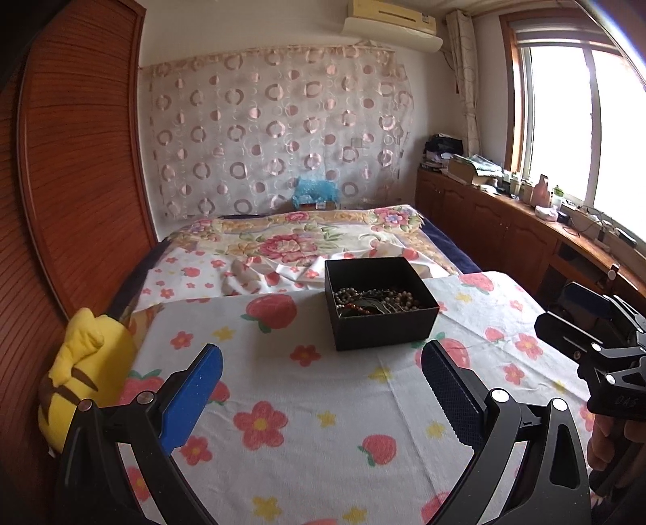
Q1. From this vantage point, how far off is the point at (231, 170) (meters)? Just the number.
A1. 1.818

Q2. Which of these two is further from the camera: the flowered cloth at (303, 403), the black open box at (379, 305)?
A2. black open box

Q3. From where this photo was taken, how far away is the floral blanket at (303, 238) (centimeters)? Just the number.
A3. 121.3

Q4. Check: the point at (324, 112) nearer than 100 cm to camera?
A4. Nope.

